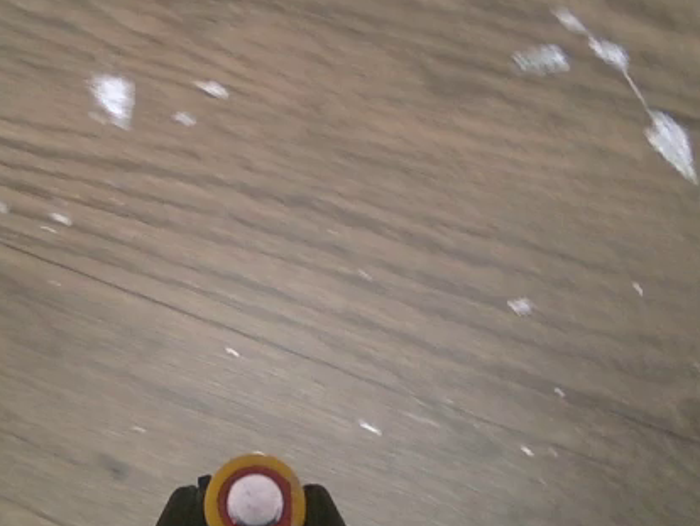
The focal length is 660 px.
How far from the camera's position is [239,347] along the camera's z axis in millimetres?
273

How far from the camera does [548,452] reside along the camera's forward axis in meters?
0.257

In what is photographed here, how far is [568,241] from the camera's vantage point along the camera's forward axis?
23.9 cm

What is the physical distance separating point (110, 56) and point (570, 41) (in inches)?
6.62

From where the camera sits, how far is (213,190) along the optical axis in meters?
0.259

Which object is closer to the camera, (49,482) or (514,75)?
(514,75)

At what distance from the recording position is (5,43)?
261 mm

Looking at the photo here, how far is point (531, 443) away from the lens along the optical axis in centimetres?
25.8

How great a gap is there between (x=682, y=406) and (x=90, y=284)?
9.33 inches

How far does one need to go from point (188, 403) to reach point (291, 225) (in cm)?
9.5

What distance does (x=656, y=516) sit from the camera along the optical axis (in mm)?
254

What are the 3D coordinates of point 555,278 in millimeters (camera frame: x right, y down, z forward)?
(72, 6, 242)

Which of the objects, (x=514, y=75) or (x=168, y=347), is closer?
(x=514, y=75)

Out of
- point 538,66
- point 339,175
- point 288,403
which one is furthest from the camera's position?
point 288,403

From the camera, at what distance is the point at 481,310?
0.819 feet

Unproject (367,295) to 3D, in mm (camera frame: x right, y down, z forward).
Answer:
(6, 13, 257)

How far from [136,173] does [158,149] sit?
0.014 metres

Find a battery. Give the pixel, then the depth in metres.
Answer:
(254, 503), 0.079 metres
